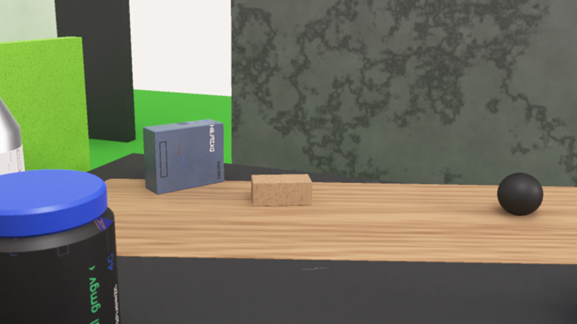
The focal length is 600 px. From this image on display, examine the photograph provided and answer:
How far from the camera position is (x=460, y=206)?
62.8 cm

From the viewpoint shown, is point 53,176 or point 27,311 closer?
point 27,311

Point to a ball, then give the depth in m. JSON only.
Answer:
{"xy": [520, 194], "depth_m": 0.583}

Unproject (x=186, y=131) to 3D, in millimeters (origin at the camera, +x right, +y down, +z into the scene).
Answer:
(-110, -33, 650)

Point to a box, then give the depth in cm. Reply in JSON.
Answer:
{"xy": [281, 190], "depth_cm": 61.3}

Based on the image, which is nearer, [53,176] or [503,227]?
[53,176]

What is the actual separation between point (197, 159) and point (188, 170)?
15mm

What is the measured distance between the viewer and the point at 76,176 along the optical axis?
35.1 centimetres

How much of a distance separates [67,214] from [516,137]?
33.48 inches

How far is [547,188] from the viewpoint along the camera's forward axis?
0.698 meters

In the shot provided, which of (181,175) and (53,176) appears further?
(181,175)

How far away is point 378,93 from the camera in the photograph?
1.054 metres

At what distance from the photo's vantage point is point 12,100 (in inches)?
27.82

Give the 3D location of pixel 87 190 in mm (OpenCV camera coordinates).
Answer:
(-109, 16, 325)

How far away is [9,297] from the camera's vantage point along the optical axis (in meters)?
0.300

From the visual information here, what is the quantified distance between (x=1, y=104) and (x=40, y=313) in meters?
0.228

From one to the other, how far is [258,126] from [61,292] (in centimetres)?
84.6

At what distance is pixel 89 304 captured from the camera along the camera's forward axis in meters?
0.321

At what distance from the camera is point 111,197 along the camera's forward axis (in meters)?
0.635
